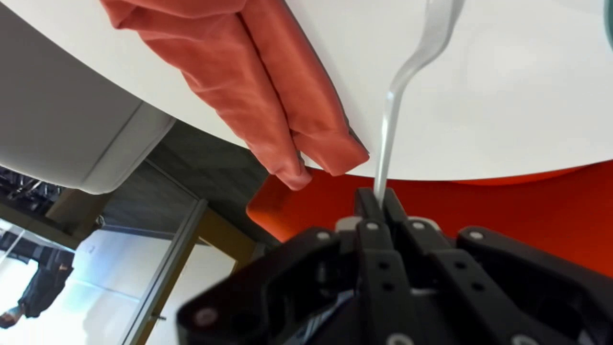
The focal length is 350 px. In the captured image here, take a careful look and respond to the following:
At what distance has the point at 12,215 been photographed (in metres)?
2.136

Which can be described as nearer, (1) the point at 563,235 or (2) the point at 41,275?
(1) the point at 563,235

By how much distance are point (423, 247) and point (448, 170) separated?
0.354 metres

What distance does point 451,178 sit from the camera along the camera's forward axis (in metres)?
0.452

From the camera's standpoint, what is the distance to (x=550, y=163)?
1.238 feet

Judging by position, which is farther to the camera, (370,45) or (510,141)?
(510,141)

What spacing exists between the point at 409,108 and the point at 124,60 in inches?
13.91

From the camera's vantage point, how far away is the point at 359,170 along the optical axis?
498mm

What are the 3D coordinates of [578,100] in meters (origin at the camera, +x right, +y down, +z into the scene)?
(0.233, -0.063, 0.305)

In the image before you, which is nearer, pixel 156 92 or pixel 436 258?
pixel 436 258

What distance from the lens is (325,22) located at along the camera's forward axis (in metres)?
0.316

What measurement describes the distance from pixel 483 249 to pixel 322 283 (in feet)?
0.179

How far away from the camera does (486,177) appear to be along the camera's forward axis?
1.407 feet

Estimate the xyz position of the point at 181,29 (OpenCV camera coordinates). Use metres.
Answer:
(-0.105, -0.118, 0.290)

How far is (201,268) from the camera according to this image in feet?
12.761

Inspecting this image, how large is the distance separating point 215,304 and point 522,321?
71 mm

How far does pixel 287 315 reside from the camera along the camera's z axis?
10.5 centimetres

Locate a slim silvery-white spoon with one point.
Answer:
[416, 62]
